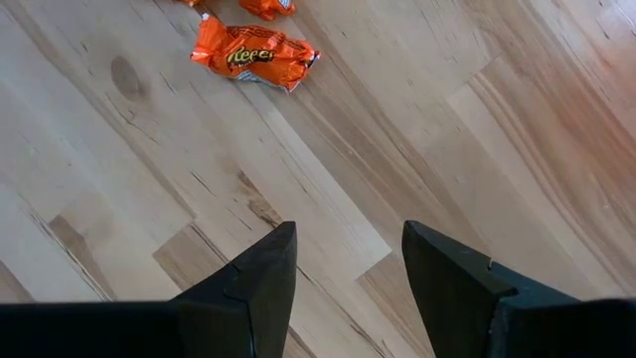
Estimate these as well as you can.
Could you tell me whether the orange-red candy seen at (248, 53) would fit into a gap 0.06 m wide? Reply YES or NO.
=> YES
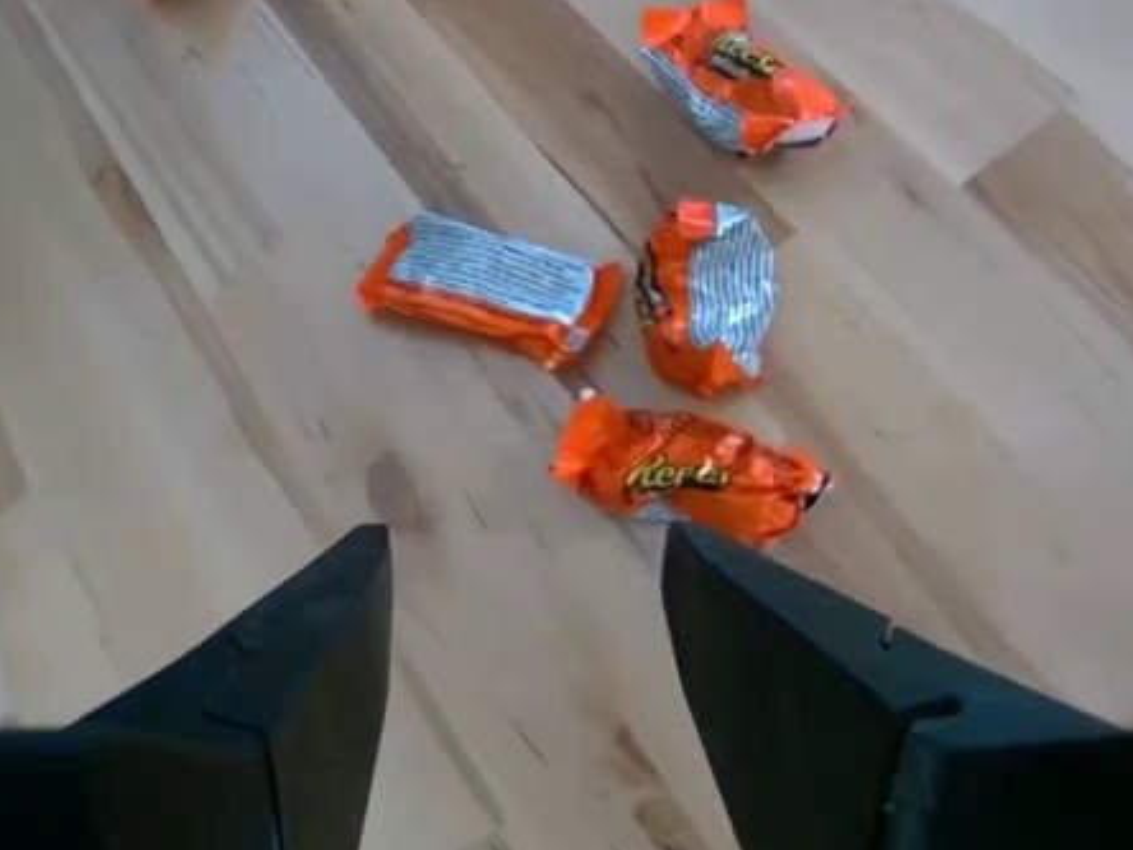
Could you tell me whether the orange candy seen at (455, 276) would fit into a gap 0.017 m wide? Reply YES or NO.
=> NO
